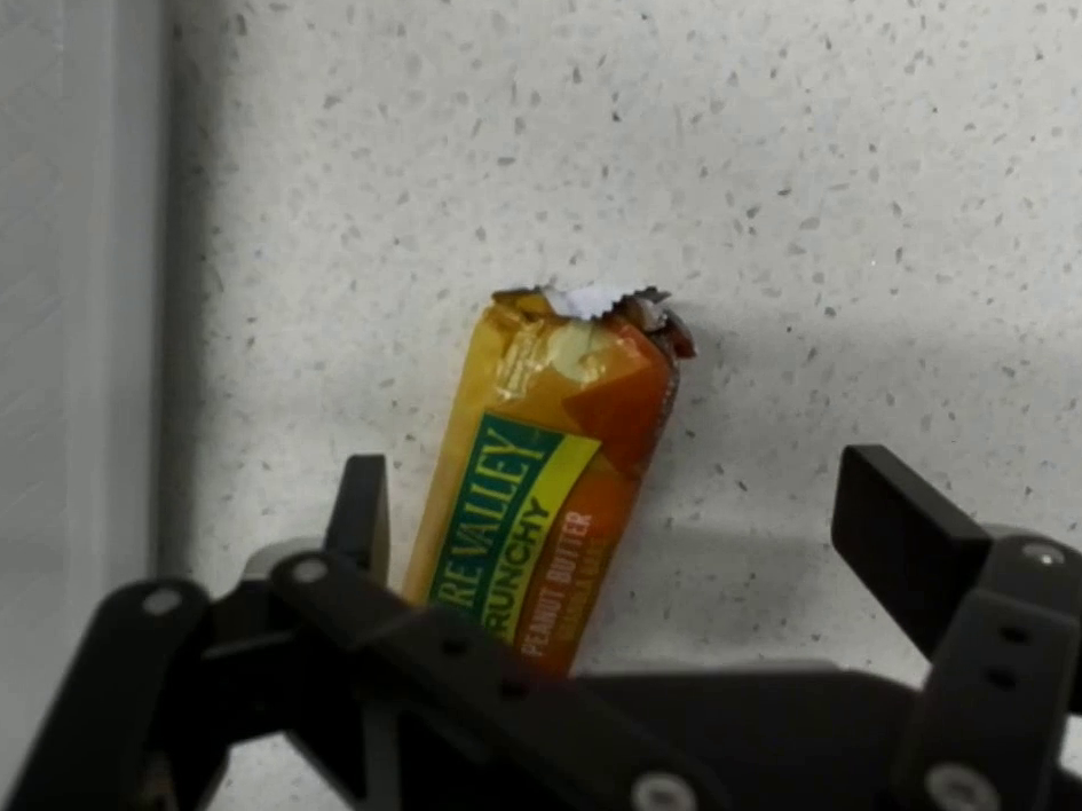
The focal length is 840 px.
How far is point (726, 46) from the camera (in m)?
0.172
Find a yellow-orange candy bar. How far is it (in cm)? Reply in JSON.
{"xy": [567, 385], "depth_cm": 16.5}
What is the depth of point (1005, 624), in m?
0.091
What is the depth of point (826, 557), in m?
0.215
